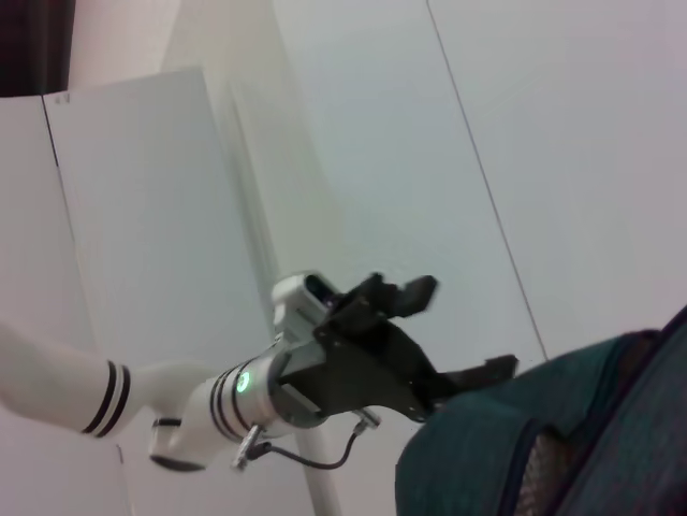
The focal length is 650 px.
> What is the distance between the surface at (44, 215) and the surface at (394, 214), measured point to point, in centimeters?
90.5 centimeters
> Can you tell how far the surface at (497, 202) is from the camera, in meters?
0.768 meters
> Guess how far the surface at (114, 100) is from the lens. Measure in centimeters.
155.0 centimeters
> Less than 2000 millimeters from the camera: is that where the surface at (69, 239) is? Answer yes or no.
yes
